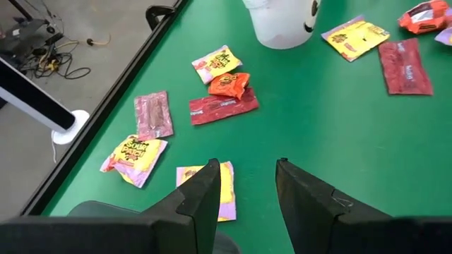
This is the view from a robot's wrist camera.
Question: Would you mind estimating how wide the red candy wrapper at (405, 74) is? [mm] Roughly is fine. Spell it out.
Answer: Fifty-four millimetres

Question: How far does the camera sit from the red candy wrapper at (405, 74)? [mm] Roughly is fine. Spell it out.
Answer: Three hundred thirty-six millimetres

